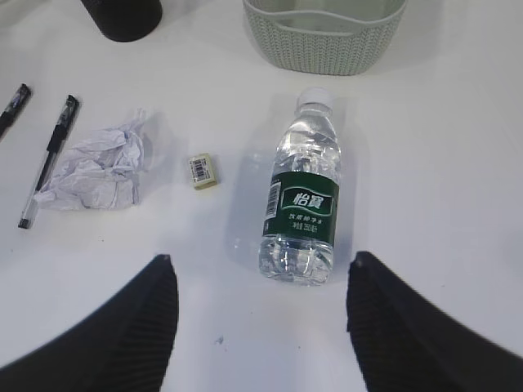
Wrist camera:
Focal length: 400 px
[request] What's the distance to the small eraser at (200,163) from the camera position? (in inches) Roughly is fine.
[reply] around 15 inches
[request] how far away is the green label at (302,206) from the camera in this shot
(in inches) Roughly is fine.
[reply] around 12 inches
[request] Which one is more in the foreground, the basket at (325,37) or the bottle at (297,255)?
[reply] the bottle
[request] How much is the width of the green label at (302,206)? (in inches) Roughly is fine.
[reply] around 2 inches
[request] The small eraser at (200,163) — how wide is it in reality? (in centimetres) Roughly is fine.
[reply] around 2 centimetres
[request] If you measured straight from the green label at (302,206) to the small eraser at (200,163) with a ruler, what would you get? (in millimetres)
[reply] around 125 millimetres
